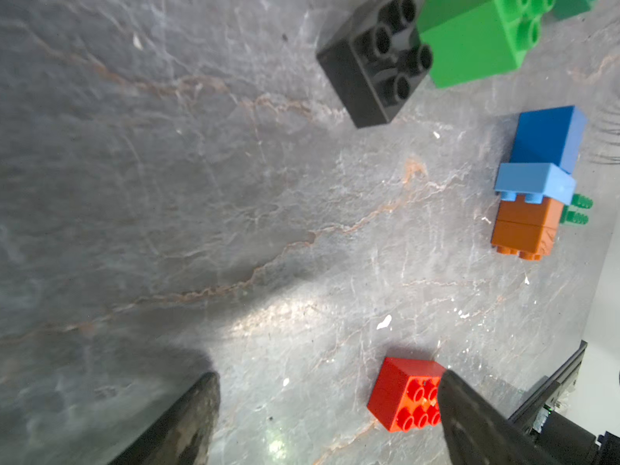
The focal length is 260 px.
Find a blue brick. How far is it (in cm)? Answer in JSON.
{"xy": [537, 179], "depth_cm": 17.6}
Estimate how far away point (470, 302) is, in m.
0.213
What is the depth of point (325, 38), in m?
0.098
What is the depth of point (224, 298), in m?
0.096
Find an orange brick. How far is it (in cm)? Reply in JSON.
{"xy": [517, 212], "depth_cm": 19.8}
